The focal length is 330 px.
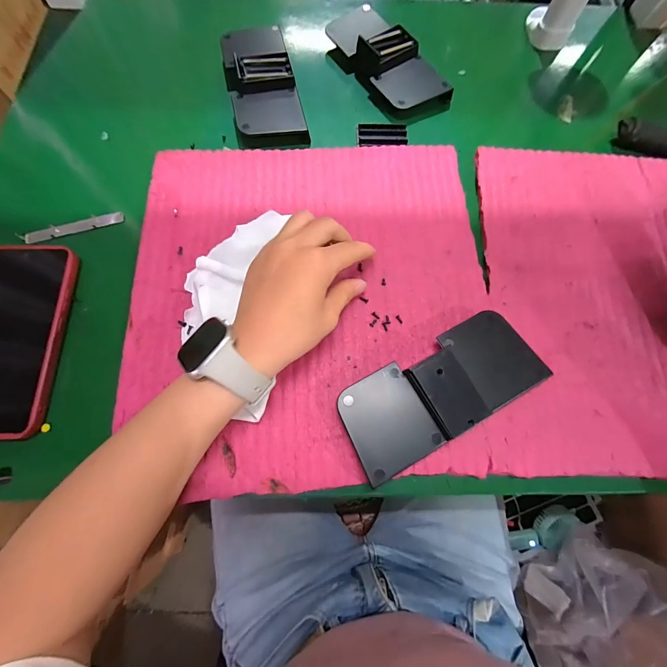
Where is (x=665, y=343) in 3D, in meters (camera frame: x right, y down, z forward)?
(0.294, 0.009, 0.290)

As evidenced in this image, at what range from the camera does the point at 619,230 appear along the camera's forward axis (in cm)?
32.4

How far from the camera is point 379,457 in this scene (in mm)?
239

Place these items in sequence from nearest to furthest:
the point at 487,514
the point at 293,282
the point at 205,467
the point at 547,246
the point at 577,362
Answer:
the point at 293,282
the point at 205,467
the point at 577,362
the point at 547,246
the point at 487,514

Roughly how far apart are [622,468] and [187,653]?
1162 millimetres

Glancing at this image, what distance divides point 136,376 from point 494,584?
0.47 m

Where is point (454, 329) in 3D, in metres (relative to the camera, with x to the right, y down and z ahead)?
(0.100, -0.003, 0.272)

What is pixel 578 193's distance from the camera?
1.108 ft

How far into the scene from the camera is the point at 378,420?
0.25 metres

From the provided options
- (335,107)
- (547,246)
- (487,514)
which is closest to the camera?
(547,246)

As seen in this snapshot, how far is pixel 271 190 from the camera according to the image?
1.075ft

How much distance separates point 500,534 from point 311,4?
75.4 cm

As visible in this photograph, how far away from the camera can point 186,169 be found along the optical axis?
331mm

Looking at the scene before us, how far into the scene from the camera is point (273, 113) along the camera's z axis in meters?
0.34

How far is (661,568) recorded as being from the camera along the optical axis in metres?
0.65

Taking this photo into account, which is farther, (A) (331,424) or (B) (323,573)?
(B) (323,573)

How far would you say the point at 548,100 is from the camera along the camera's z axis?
1.286 feet

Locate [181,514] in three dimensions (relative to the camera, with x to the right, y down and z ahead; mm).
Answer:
(-385, 458, 831)

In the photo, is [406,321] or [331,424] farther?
[406,321]

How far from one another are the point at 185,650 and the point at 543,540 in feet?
3.18

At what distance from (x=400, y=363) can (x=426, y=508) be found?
0.30 metres

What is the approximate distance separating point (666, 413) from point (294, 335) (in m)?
0.32

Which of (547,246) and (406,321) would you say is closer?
(406,321)
